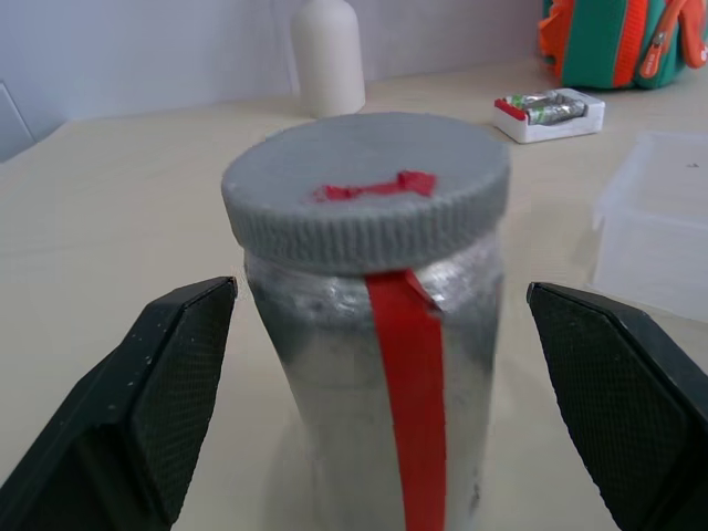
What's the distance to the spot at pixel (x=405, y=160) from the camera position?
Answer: Roughly 7.2 cm.
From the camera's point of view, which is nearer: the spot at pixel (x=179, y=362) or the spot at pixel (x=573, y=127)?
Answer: The spot at pixel (x=179, y=362).
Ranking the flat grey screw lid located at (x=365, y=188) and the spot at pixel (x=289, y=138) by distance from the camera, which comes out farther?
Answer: The spot at pixel (x=289, y=138).
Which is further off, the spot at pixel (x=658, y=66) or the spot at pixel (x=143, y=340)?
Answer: The spot at pixel (x=658, y=66).
